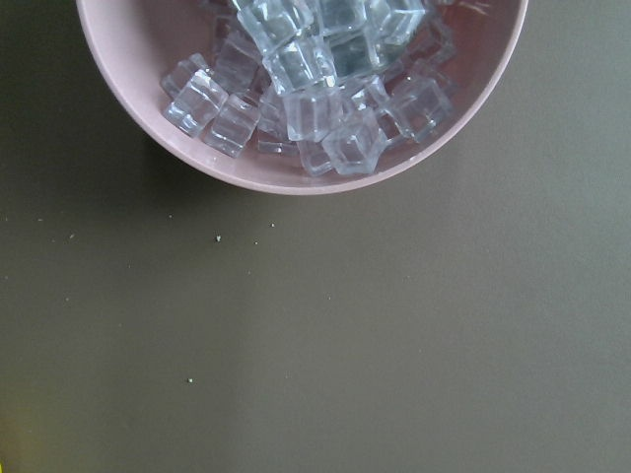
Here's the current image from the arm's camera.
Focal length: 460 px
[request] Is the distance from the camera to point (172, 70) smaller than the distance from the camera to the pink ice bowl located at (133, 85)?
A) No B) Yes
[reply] A) No
